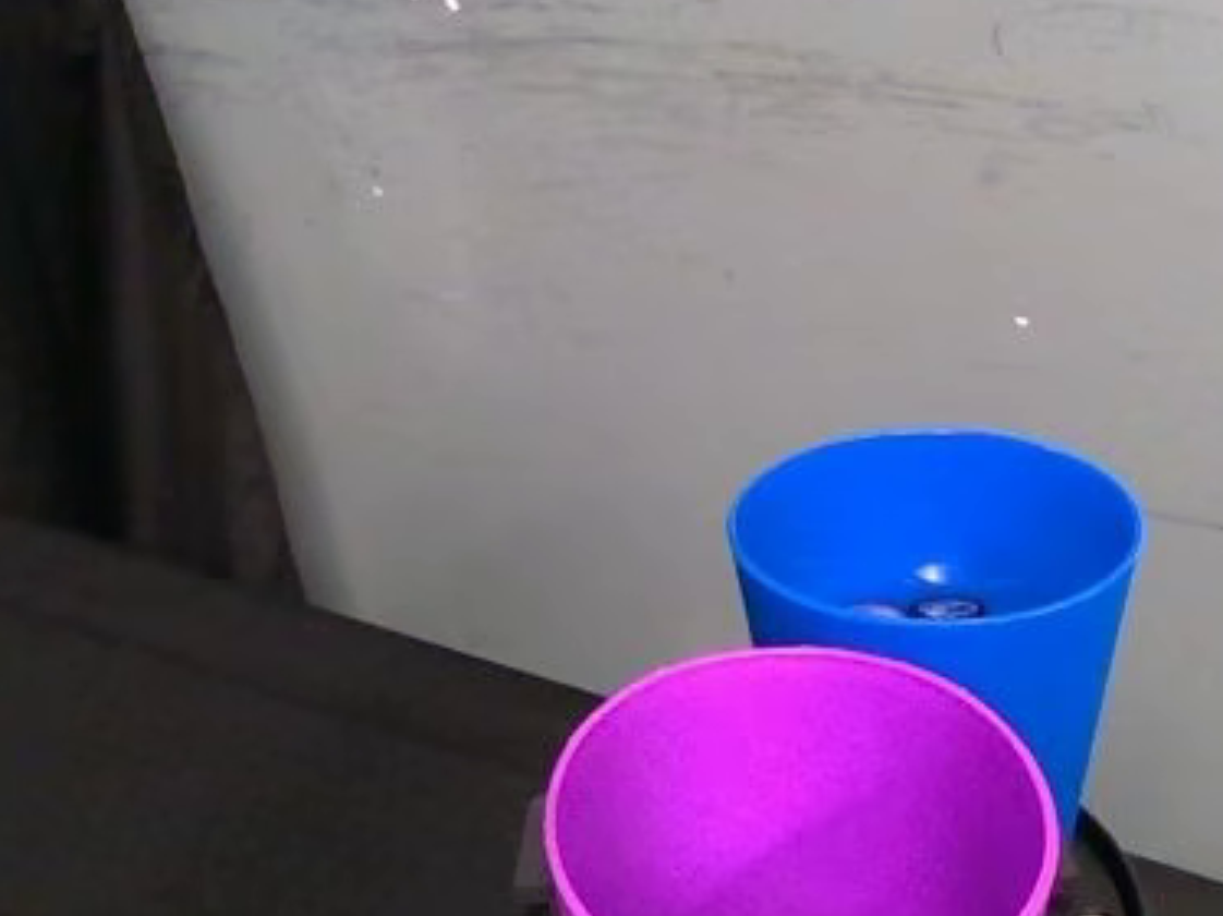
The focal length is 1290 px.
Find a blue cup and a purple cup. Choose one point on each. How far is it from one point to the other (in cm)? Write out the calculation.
Blue cup: at (969, 554), depth ≈ 23.2 cm
Purple cup: at (802, 845), depth ≈ 16.0 cm
Gap in the image plane ≈ 4.6 cm
Depth gap = 23.2 − 16.0 = 7.2 cm
Distance = √(gap in the image plane² + depth gap²) = √(4.6² + 7.2²) = 8.5 cm
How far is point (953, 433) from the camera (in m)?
0.228
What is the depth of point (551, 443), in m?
0.802
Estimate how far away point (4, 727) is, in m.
0.457
